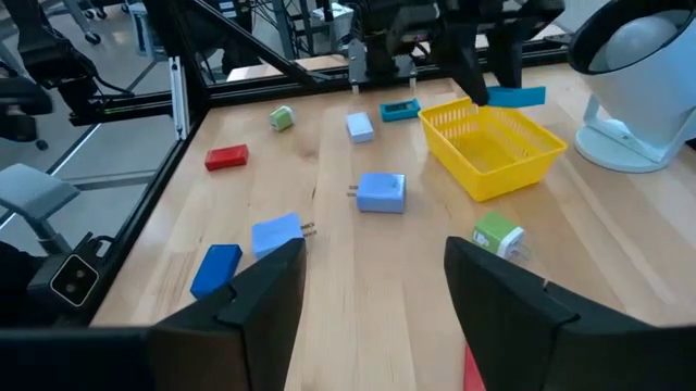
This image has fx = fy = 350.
1. If someone at the camera is told to take the rightmost of the two, which do they pick, the red block @ (231, 156) or the blue charger block @ (381, 196)?
Options: the red block | the blue charger block
the blue charger block
2. In the picture, is moving to the red block @ (231, 156) from the centre a move away from or towards the left edge?
Options: away from | towards
towards
